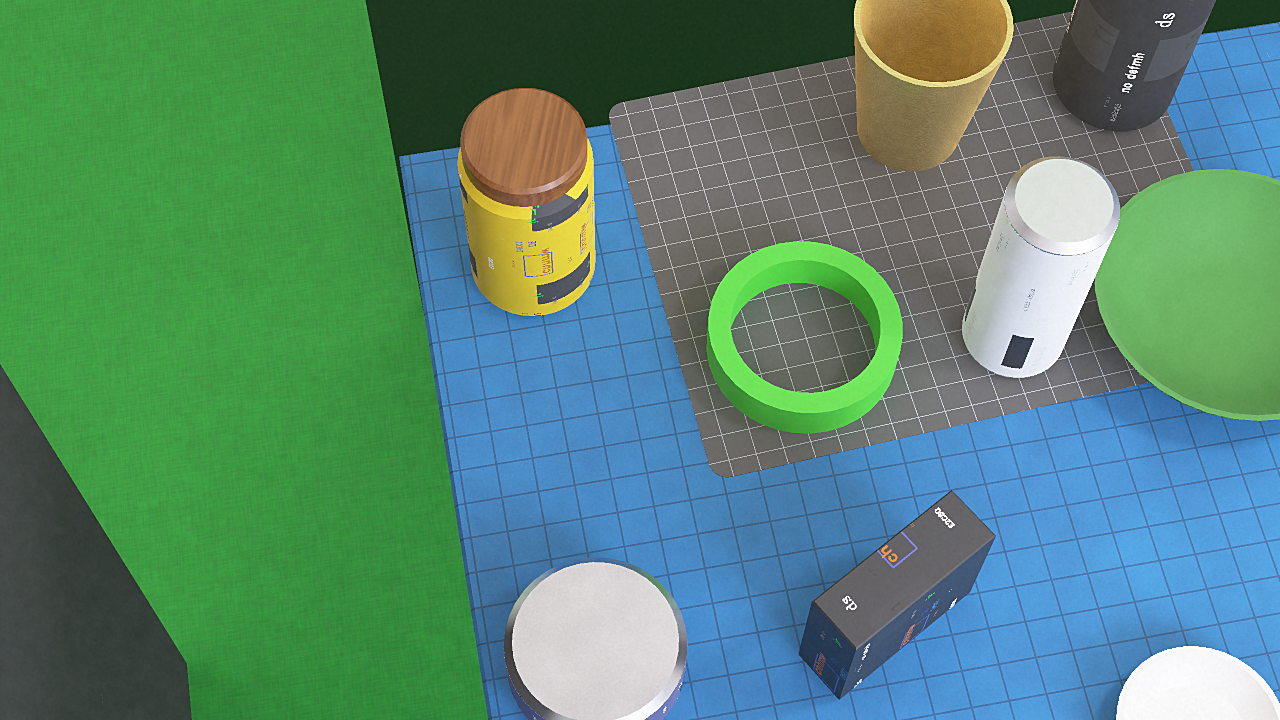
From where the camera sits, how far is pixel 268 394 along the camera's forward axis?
1.843m

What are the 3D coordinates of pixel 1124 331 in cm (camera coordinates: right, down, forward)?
(24.7, -1.5, 99.9)

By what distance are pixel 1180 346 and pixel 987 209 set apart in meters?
0.125

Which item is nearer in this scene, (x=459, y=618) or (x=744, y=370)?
(x=744, y=370)

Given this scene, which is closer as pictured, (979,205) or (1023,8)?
(979,205)

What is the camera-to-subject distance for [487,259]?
0.975 meters

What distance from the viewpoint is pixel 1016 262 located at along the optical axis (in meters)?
0.911

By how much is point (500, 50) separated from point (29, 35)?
729 mm

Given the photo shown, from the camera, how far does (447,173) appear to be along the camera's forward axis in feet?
3.474

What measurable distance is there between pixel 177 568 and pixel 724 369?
926 mm

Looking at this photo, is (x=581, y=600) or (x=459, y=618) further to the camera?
(x=459, y=618)

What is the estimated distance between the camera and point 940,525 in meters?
0.888

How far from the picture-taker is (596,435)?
99.0 centimetres

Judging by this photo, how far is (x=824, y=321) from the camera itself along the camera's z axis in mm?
1020

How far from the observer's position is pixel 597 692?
893 mm

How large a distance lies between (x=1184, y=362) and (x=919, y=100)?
7.58 inches

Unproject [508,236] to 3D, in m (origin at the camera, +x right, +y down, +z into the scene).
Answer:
(-0.063, -0.059, 0.943)
